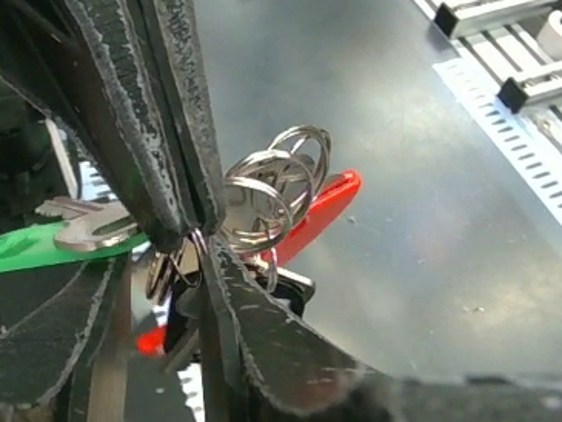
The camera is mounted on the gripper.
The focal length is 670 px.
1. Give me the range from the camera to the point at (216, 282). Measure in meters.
Looks like 0.112 meters.
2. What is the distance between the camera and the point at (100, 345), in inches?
Roughly 3.4 inches.
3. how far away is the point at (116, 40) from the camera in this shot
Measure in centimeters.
Somewhere near 9.2 centimeters.
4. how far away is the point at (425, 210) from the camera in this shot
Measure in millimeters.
598 millimeters.
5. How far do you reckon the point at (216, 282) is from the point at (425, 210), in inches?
Just about 19.8 inches.
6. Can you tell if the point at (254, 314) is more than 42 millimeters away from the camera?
Yes.
